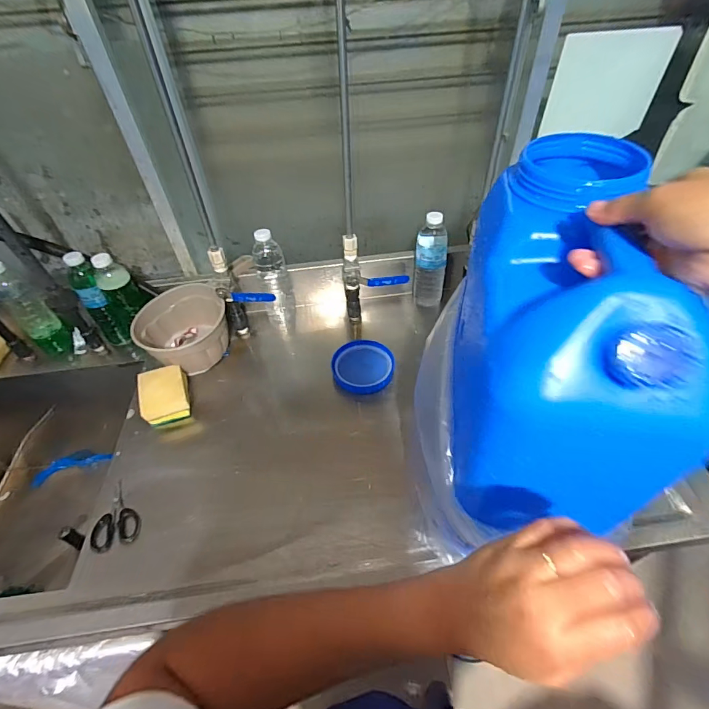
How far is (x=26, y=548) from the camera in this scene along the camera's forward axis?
3.437 ft

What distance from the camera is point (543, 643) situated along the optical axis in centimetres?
22.6

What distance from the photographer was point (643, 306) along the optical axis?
9.63 inches

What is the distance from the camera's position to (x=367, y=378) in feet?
2.461

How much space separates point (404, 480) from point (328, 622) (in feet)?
1.094

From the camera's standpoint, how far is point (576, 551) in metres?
0.226

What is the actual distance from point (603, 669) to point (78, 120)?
1.927m

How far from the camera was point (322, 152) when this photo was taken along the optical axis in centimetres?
88.9

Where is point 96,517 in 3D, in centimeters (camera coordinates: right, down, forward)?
(-40.5, 25.6, 61.2)

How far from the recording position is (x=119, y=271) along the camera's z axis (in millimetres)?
760

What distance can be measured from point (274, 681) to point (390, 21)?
1.057 meters

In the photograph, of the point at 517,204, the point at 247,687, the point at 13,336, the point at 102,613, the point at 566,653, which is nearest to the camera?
the point at 566,653

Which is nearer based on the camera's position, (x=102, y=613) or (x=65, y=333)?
(x=102, y=613)

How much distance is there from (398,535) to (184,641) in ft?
1.103

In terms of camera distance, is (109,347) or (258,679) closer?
(258,679)

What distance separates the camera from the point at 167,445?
2.240ft

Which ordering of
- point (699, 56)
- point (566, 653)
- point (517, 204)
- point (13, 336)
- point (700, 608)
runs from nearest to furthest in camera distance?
point (566, 653) → point (517, 204) → point (699, 56) → point (13, 336) → point (700, 608)

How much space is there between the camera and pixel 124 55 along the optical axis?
0.659 meters

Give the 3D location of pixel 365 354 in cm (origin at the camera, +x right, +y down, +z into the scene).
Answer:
(2.1, 0.1, 77.2)

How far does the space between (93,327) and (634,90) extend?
116.8 cm

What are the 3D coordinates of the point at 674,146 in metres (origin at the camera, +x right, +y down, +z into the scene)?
(0.647, -0.420, 0.787)

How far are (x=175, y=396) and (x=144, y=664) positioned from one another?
470 millimetres

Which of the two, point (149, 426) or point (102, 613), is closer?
point (102, 613)
